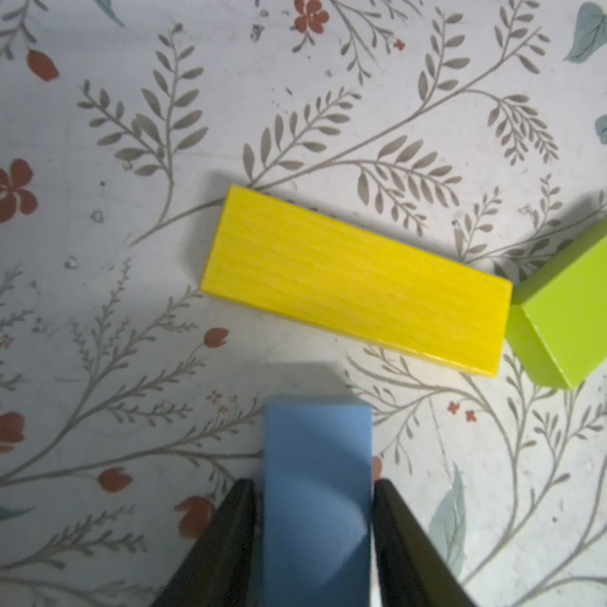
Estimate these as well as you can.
Swiping on a touchscreen showing this image from the lime green block at <606, 283> straight over to the yellow block at <292, 262>, would the swipe go right or left?
Answer: Left
If this photo were mirrored horizontally, on which side of the lime green block at <606, 283> would the gripper appear, right or left?
Answer: Right
